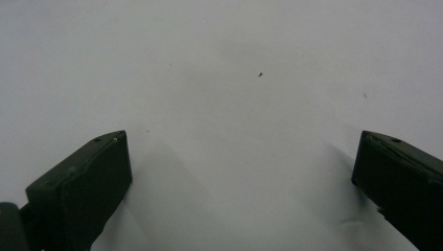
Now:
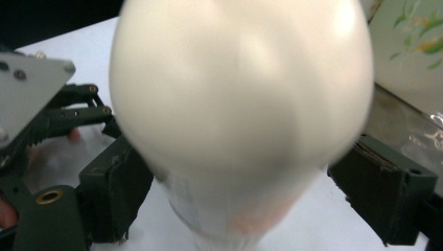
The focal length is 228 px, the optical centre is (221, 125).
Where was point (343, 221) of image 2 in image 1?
out of view
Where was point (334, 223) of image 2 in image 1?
out of view
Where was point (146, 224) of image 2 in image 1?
out of view
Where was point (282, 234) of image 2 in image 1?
out of view
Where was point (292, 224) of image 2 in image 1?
out of view
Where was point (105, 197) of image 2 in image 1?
moved
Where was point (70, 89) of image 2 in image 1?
out of view
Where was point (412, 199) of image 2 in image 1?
moved
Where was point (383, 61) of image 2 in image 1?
out of view
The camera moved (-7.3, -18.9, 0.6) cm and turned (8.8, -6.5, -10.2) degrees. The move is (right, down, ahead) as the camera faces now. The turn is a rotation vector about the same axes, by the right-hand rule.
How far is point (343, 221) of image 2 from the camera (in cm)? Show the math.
Match in image 1: out of view, so can't triangulate
Estimated depth ~ 18.7 cm
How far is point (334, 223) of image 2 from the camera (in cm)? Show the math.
Match in image 1: out of view, so can't triangulate
Estimated depth ~ 18.6 cm
